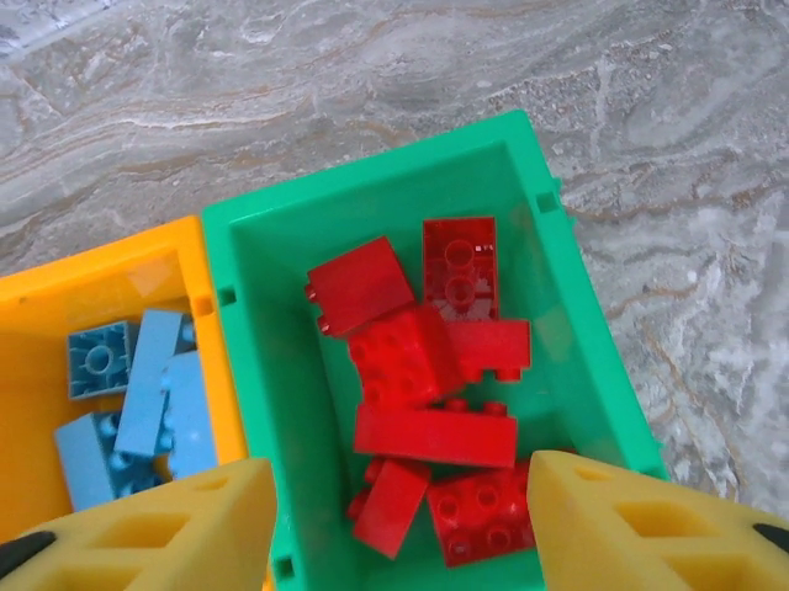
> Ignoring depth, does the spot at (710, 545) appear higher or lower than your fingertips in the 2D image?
The spot at (710, 545) is lower in the 2D image.
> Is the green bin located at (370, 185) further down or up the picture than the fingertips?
The green bin located at (370, 185) is further up in the picture.
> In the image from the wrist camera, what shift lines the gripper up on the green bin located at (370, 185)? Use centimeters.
To face the green bin located at (370, 185) head-on, the hand should translate 1.0 cm to the left and 3.5 cm up.
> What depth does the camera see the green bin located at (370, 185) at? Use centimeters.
The green bin located at (370, 185) has a depth from the camera of 16.7 cm.
